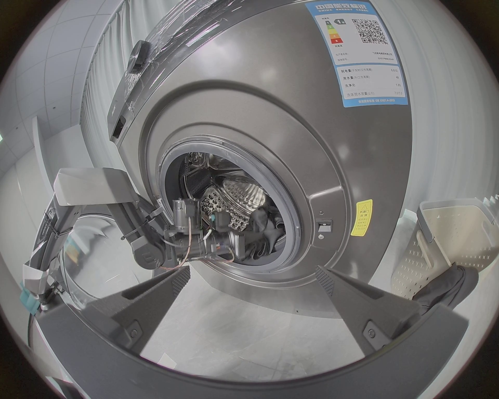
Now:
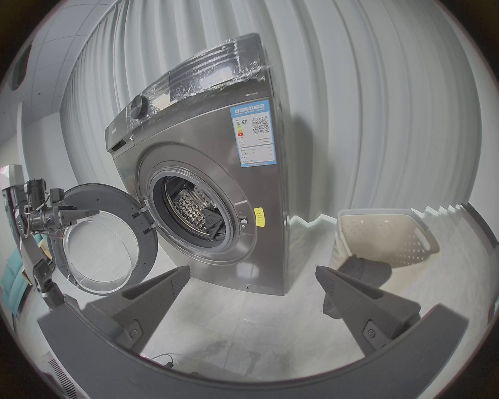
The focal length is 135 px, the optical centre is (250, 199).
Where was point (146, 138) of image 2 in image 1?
[148, 98]
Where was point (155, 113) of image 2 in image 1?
[161, 50]
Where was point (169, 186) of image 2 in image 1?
[192, 181]
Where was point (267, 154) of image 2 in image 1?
[393, 82]
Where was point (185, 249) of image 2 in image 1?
[216, 265]
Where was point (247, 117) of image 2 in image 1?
[342, 16]
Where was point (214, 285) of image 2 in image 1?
[251, 303]
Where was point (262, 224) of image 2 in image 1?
[362, 232]
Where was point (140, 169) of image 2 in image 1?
[146, 154]
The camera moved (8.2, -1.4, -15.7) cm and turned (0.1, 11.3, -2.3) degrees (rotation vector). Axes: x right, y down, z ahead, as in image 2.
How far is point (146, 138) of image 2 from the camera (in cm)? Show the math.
Match in image 1: (148, 98)
Lens distortion: too large to triangulate
Depth ~ 27.5 cm
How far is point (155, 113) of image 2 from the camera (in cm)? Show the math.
Match in image 1: (161, 50)
Lens distortion: too large to triangulate
Depth ~ 22.6 cm
